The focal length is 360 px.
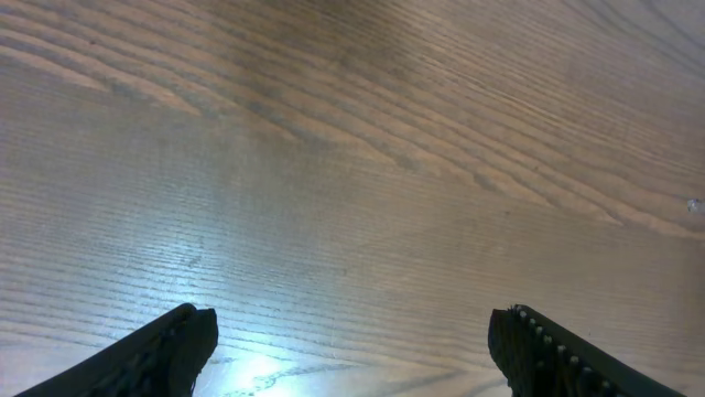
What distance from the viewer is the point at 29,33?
228 mm

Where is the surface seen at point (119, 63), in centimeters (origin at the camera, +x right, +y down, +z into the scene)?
(-16.3, -9.4, 24.4)

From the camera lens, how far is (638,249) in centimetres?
41.5

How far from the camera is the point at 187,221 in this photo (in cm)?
26.7

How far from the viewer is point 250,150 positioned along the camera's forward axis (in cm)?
27.6

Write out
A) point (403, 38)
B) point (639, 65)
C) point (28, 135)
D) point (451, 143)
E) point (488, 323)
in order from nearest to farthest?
1. point (28, 135)
2. point (403, 38)
3. point (451, 143)
4. point (488, 323)
5. point (639, 65)

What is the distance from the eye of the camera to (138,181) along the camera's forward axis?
25.5 cm

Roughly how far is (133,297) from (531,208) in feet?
1.188

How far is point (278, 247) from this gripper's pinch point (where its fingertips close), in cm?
20.4

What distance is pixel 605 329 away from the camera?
1.347 ft

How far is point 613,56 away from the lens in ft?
1.236

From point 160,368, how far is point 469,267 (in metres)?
0.311

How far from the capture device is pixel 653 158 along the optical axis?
0.409 metres

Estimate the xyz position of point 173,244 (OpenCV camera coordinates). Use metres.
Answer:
(-0.136, 0.034, 0.266)

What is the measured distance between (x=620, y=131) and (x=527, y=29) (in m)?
0.162

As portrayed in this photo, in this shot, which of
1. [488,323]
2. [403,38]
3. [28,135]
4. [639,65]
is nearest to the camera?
[28,135]

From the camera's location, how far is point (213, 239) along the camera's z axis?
0.274 m

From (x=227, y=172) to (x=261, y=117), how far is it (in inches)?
1.96

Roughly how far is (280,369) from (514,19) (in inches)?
15.04

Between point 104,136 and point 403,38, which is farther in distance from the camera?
point 403,38

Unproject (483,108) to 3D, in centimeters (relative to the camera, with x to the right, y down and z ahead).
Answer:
(12.0, -8.5, 33.4)

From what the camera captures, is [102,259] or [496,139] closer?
[102,259]

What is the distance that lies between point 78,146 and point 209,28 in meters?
0.122

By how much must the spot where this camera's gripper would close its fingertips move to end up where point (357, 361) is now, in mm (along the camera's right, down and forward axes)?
(3, 112, 225)

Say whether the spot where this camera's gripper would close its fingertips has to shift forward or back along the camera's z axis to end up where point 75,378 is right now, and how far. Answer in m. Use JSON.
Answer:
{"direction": "back", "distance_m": 0.037}

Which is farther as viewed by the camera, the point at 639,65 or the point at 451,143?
the point at 639,65

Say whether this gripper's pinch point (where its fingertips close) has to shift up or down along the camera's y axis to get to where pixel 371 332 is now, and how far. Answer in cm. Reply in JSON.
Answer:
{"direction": "down", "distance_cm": 8.6}
